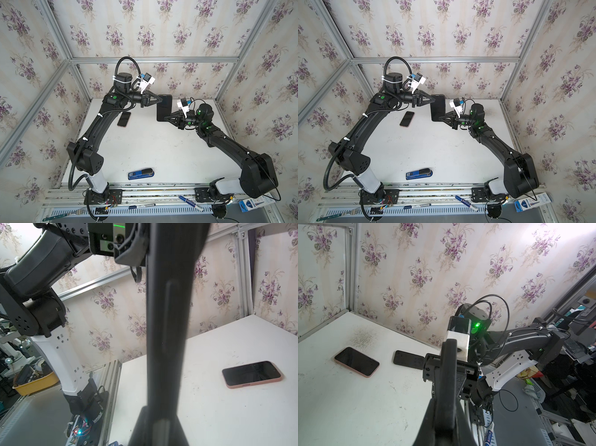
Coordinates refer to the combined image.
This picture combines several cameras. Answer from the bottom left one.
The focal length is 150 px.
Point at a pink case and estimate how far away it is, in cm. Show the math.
Position in the image: (252, 373)
Edge pixels: (250, 363), (254, 385)
Size in pixels = sqrt((254 - 250)^2 + (385 - 363)^2) = 22 px
Physical size: about 7.1 cm
Distance = focal length * physical size / size in pixels = 150 * 7.1 / 22 = 48.4 cm
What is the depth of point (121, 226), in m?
0.124
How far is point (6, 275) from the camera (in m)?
0.292
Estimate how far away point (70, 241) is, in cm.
23.3
